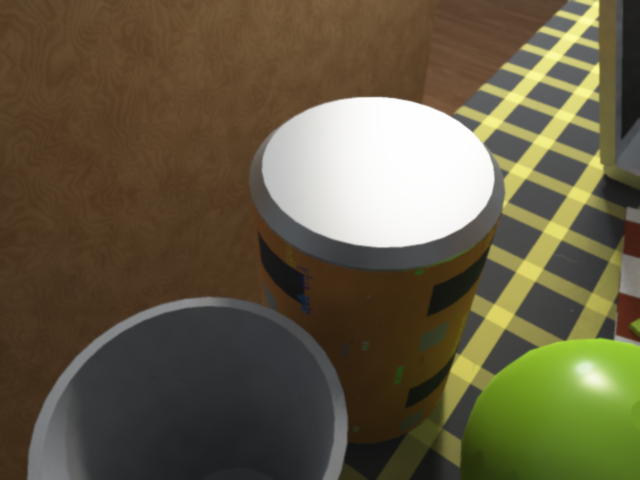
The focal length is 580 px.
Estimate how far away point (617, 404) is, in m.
0.150
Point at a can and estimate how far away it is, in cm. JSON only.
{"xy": [376, 247], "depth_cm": 14.4}
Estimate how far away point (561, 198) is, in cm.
31.8
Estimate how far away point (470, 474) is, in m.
0.169
